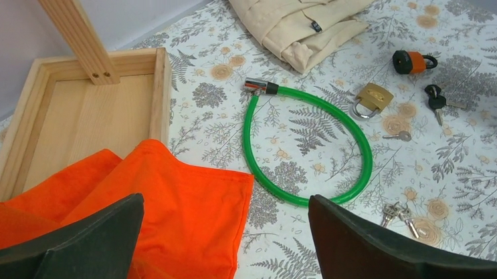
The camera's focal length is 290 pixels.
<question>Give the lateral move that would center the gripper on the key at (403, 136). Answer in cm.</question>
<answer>27.7 cm right.</answer>
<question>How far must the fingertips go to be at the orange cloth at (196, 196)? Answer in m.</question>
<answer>0.274 m.</answer>
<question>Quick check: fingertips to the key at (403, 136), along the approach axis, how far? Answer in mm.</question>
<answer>243 mm.</answer>
